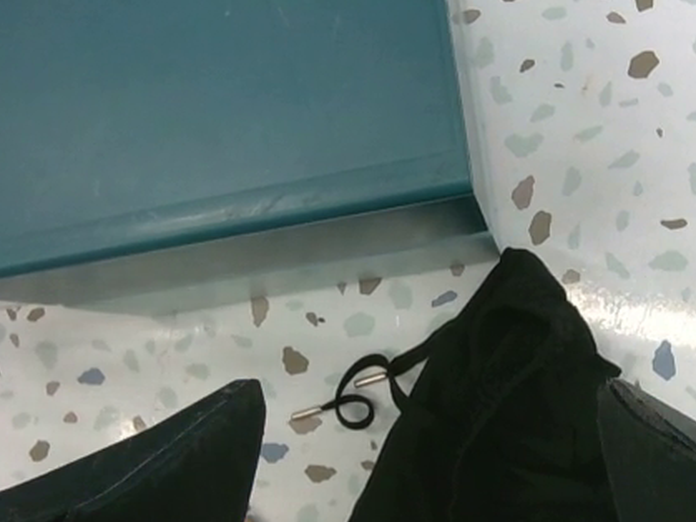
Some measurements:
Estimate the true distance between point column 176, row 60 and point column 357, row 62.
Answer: 7.4 centimetres
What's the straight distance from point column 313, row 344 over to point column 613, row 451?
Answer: 28.8 centimetres
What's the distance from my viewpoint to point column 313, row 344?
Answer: 40.4 centimetres
